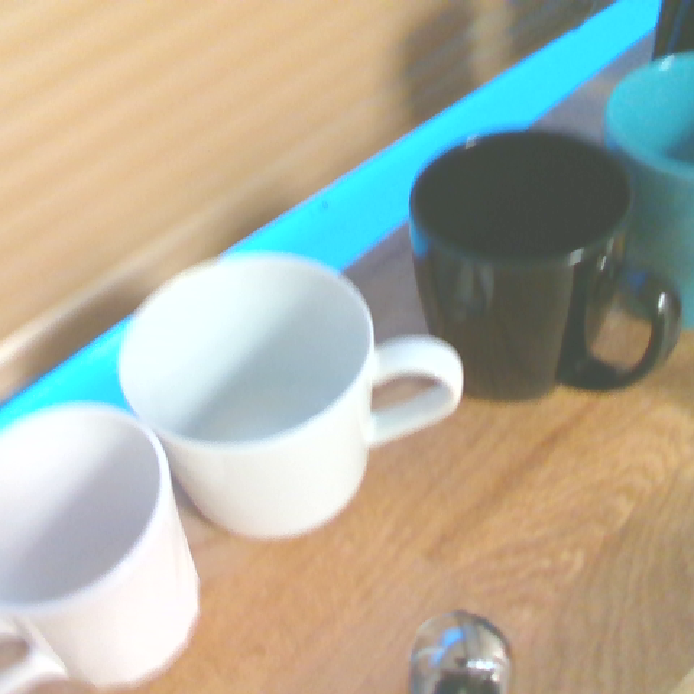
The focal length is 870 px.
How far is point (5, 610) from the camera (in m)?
0.282
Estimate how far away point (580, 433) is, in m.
0.384
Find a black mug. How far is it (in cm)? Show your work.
Position in the image: (518, 213)
Edge pixels: (525, 130), (561, 382)
Apparent size = sqrt((561 - 525)^2 + (382 - 130)^2) = 255 px
Actual size: about 10.8 cm
Distance = focal length * actual size / apparent size = 870 * 10.8 / 255 = 36.8 cm
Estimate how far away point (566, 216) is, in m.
0.376
